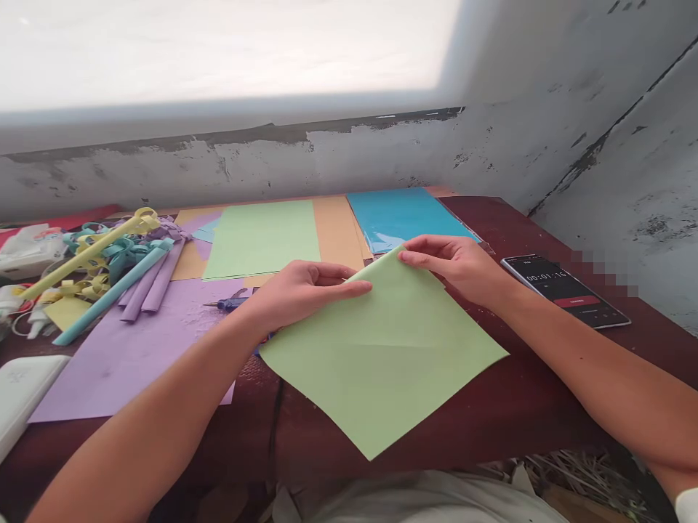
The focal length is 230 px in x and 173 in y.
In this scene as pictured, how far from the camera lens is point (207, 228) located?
19.83 inches

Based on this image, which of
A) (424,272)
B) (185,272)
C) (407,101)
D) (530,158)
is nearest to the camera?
(424,272)

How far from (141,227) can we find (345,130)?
20.14 inches

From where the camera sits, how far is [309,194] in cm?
65.8

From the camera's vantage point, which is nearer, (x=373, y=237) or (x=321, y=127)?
(x=373, y=237)

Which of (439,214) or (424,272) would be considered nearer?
(424,272)

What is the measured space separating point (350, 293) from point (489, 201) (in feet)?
1.800

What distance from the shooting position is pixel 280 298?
0.673ft

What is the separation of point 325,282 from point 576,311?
352 millimetres

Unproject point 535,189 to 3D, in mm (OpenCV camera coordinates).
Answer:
(615, -314, 815)

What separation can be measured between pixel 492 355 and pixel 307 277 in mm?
242

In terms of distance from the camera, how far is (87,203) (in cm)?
57.0

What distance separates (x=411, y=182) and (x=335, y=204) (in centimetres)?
27.5

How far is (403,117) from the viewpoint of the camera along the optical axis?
20.67 inches

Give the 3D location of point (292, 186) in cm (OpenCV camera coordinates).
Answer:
(-15.8, -27.3, 62.9)

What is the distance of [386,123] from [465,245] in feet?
1.552

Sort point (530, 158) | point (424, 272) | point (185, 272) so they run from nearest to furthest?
point (424, 272) → point (185, 272) → point (530, 158)

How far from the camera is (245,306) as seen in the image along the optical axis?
20.3 cm

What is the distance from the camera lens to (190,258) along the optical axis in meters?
0.433

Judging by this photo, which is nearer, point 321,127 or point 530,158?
point 321,127

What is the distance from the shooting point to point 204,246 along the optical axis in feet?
1.508

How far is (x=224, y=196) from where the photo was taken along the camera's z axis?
62.9cm

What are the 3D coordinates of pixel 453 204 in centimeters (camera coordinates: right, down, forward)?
(24.3, -17.4, 56.0)
